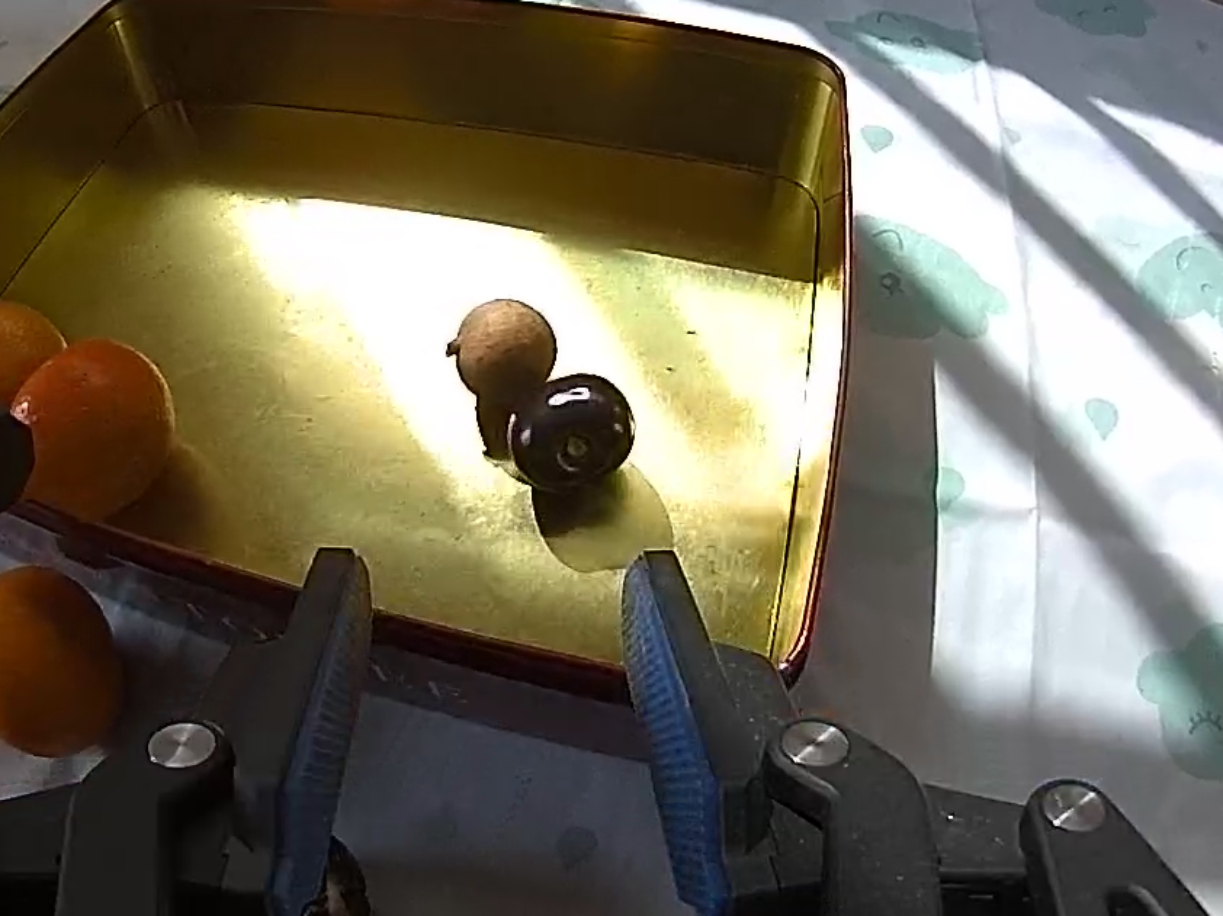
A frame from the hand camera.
### Should the orange seen at x=42, y=681 go down or up in the frame in order to reach the dark wrinkled fruit seen at x=574, y=433?
up

### Is the dark wrinkled fruit seen at x=574, y=433 narrower than 0.01 metres or not? (yes/no)
no

### When the dark wrinkled fruit seen at x=574, y=433 is moved to the orange seen at x=42, y=681, does it go right or left in the photo?
left

